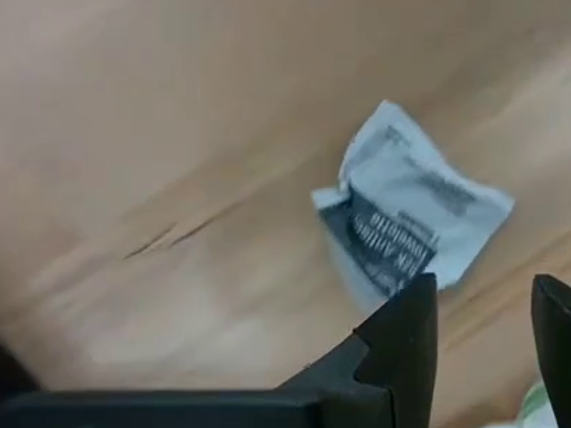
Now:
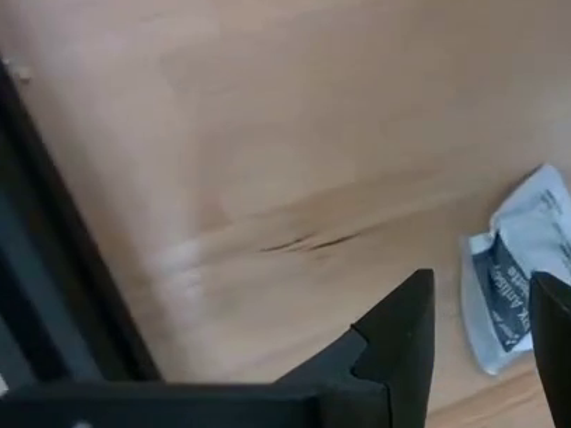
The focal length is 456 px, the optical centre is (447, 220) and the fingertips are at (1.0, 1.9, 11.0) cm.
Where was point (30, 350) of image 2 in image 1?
out of view
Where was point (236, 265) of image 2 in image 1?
[104, 278]
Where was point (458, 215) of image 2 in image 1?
[304, 176]
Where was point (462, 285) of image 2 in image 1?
[328, 248]
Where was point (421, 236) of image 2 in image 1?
[276, 206]
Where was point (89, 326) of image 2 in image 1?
out of view
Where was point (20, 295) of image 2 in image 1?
out of view
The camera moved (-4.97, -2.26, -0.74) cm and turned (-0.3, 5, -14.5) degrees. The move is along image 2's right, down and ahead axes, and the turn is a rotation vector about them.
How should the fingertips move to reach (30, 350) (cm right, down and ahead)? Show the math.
Match in image 1: out of view, so can't triangulate
Depth by eye ≈ 10.8 cm
Right of the camera = (x - centre x) * depth / focal length = (30 - 447) * 10.8 / 456 = -9.9 cm
Down from the camera = (y - centre y) * depth / focal length = (350 - 220) * 10.8 / 456 = 3.1 cm
From the fingertips = (right, down, depth) - fingertips = (-9.9, 3.1, 10.8) - (1.0, 1.9, 11.0) = (-10.9, 1.2, -0.2) cm
Would the fingertips close on that exact spot? no
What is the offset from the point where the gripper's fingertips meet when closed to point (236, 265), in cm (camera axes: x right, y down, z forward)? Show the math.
Match in image 1: (104, 278)
Lens distortion: small
Corrected for the turn = (104, 278) rotated by (0.3, -5, 14.5) degrees = (34, 180)
Disparity in x = 34 - 236 = -202 px
Pixels from centre = 34 - 447 = -413 px
Depth = (focal length * move right - pixels from centre * move ahead) / disparity = (456 * (-4.97) - (-413) * (-0.74)) / (-202) = (-2266.32 - 305.62) / (-202) = -2571.94 / (-202) = 12.7 cm
Right of the camera = (x - centre x) * depth / focal length = (236 - 447) * 12.7 / 456 = -5.9 cm
Down from the camera = (y - centre y) * depth / focal length = (265 - 220) * 12.7 / 456 = 1.3 cm
From the fingertips = (right, down, depth) - fingertips = (-5.9, 1.3, 12.7) - (1.0, 1.9, 11.0) = (-6.9, -0.6, 1.7) cm
Would the fingertips close on that exact spot? no
